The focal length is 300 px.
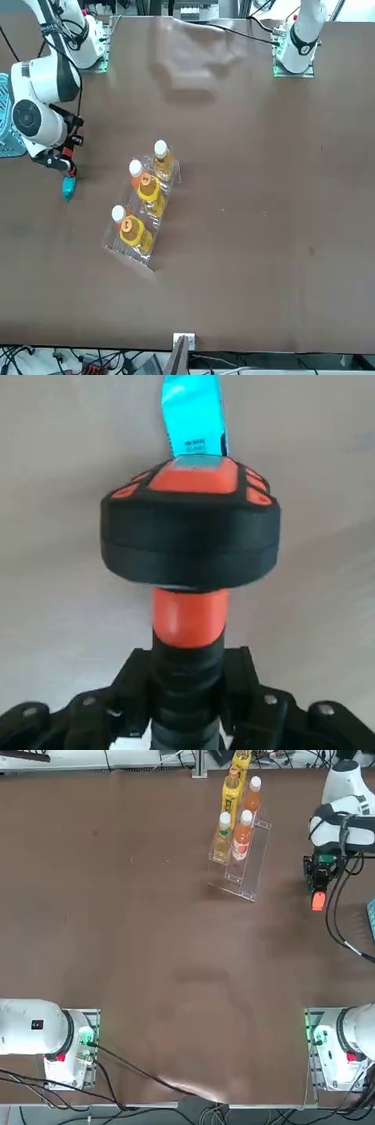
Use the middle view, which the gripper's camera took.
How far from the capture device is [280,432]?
0.237 metres

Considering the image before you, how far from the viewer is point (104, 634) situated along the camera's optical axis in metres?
0.290

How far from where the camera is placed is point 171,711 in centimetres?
11.1

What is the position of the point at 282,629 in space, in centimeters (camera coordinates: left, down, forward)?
(-10.3, 7.3, 32.2)

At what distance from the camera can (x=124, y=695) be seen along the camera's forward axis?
0.348 feet

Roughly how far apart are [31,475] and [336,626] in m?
0.331

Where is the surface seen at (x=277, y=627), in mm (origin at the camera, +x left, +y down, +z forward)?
(-97, 70, 319)

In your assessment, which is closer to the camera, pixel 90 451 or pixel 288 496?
pixel 90 451

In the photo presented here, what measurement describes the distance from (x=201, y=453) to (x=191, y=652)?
13.2 centimetres

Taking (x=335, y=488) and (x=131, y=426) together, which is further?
(x=335, y=488)

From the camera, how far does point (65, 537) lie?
0.247m

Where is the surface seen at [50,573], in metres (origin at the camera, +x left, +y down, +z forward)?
(0.113, 0.009, 0.257)

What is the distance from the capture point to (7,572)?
0.252 metres

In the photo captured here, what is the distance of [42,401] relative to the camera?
0.680 feet

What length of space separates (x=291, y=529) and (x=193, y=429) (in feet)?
0.451

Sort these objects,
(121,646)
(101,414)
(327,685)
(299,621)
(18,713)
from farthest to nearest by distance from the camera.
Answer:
(327,685) > (299,621) > (121,646) > (101,414) > (18,713)

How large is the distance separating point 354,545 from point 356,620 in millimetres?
98

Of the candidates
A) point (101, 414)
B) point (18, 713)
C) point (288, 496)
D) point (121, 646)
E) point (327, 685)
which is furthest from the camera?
point (327, 685)

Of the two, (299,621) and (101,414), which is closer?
(101,414)

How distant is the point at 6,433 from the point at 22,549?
84 mm

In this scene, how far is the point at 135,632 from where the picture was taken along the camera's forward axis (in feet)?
0.965

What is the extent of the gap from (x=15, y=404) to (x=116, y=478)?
7.6 centimetres

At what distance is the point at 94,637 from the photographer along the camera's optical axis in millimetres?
290
